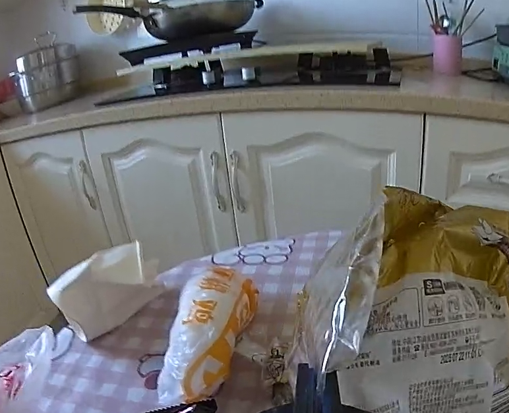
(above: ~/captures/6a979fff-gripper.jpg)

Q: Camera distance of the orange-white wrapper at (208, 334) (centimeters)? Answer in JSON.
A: {"result_cm": 22.2}
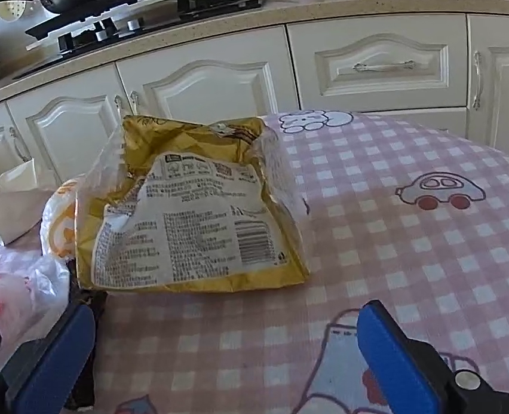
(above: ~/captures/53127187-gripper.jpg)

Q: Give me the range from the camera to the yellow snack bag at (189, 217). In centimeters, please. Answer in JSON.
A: {"result_cm": 20.9}
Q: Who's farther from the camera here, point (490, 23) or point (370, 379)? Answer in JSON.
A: {"result": "point (490, 23)"}
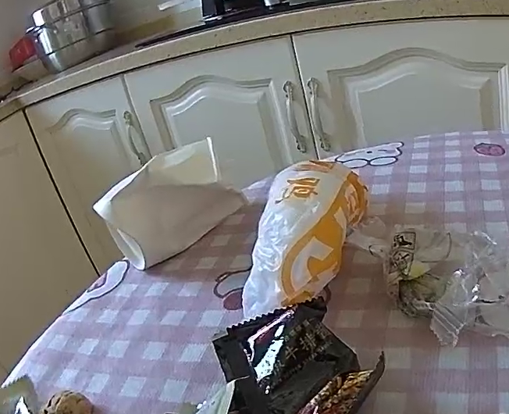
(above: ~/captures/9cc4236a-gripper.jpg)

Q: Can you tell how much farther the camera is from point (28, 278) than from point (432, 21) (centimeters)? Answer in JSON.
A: {"result_cm": 56.4}
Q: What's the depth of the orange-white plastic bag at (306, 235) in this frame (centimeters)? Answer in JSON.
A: {"result_cm": 20.0}
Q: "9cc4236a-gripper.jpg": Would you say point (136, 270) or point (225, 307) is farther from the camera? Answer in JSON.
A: {"result": "point (136, 270)"}
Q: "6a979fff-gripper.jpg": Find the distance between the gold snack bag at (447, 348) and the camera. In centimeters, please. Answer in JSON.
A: {"result_cm": 11.6}
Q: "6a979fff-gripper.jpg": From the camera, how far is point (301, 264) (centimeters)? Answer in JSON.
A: {"result_cm": 36.6}
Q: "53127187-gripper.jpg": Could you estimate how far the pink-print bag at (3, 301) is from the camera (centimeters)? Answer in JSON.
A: {"result_cm": 15.7}
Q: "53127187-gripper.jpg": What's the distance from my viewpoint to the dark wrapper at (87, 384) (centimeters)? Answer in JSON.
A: {"result_cm": 17.2}
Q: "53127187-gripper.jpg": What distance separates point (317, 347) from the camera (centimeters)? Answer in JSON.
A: {"result_cm": 18.0}
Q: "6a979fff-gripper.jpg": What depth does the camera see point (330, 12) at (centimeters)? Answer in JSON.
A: {"result_cm": 119.3}
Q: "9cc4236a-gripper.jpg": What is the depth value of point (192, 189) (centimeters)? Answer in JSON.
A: {"result_cm": 29.1}
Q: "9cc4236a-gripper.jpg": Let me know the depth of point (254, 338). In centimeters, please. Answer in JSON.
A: {"result_cm": 20.2}
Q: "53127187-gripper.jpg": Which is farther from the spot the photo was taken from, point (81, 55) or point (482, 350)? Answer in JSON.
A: {"result": "point (81, 55)"}
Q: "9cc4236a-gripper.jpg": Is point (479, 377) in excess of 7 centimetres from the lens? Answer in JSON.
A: {"result": true}
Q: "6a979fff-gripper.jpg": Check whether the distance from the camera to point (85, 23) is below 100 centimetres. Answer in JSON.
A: {"result": false}
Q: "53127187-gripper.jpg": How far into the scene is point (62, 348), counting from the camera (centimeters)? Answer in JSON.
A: {"result_cm": 8.7}
